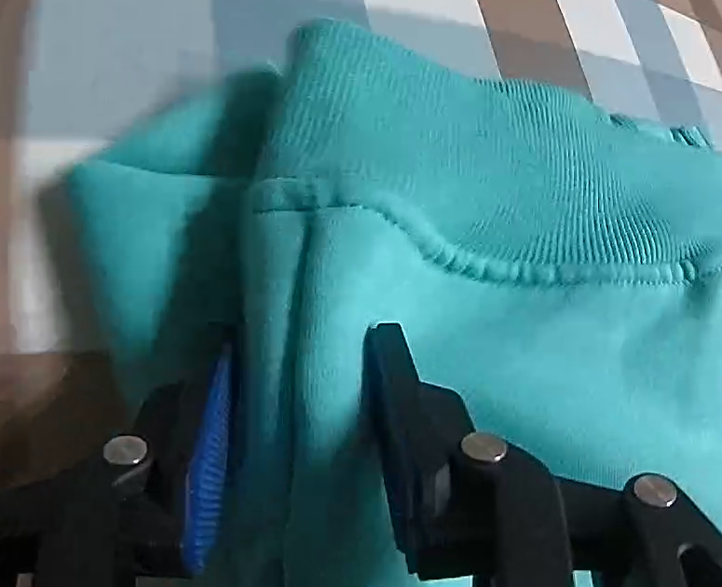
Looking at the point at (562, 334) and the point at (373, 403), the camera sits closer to the point at (373, 403).
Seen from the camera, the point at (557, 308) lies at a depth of 17.3cm.
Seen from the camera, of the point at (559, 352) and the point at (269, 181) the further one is the point at (559, 352).
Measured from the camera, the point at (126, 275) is 13.5cm away.
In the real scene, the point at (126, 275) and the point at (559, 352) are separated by 12.6cm, point to point.
